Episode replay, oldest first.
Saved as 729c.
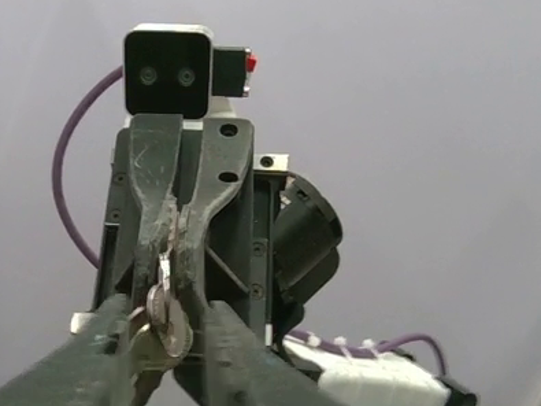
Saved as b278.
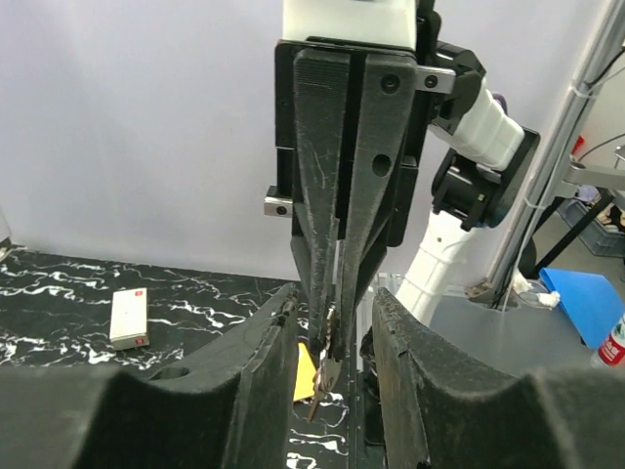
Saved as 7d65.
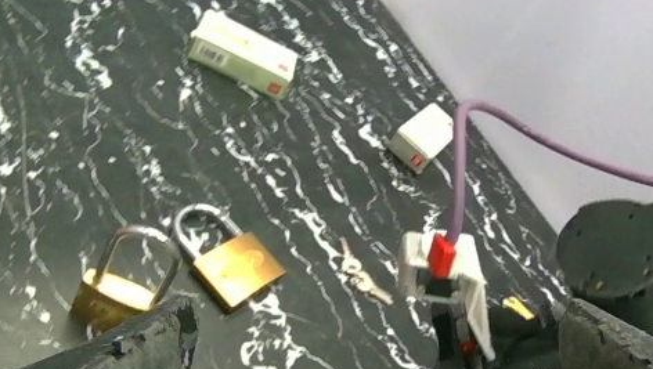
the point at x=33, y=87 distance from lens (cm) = 55.7
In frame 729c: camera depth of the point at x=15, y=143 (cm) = 79.2
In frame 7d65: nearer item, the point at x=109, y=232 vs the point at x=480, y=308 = point at x=480, y=308
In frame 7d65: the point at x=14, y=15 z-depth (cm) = 60.4
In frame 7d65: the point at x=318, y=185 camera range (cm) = 65.3
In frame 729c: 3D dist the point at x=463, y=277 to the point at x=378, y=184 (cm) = 16.0
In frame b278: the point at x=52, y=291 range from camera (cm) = 82.1
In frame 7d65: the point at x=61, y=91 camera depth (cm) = 56.8
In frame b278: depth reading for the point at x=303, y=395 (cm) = 66.9
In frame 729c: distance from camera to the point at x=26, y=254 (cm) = 79.8
